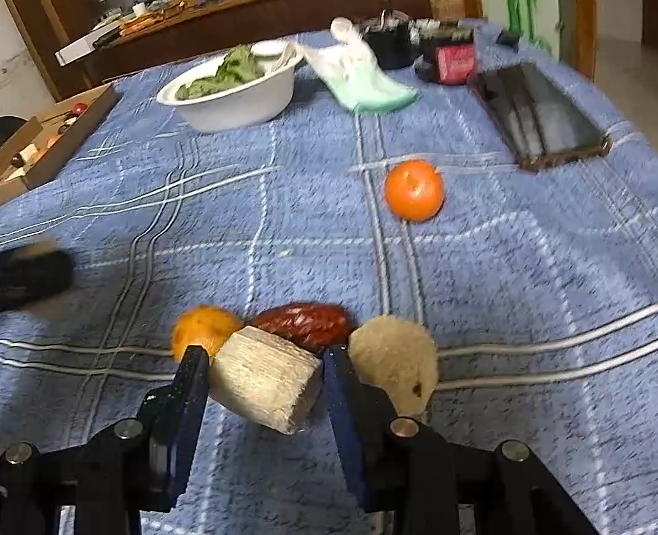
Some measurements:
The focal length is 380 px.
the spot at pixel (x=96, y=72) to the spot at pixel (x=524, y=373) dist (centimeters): 130.8
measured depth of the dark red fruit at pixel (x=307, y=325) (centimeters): 15.4
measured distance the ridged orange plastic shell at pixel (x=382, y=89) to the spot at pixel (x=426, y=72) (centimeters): Can't see any ridged orange plastic shell.
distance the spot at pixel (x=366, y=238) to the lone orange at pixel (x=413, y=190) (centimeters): 3.7
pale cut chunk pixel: (x=267, y=380)
